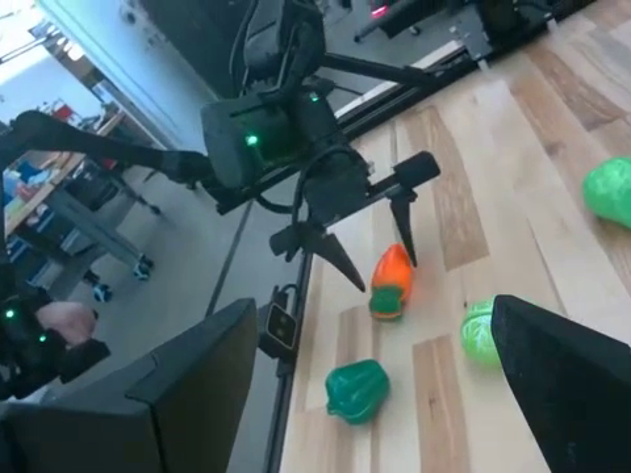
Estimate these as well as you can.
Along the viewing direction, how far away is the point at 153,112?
Depth: 414.5 centimeters.
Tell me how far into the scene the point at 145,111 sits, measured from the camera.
Close to 412.4 centimeters.
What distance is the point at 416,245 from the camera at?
About 48.0 centimeters.
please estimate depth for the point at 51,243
I'd estimate 357.2 centimeters.
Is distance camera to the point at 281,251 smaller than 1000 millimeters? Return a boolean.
true
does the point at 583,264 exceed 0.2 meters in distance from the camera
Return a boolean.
true
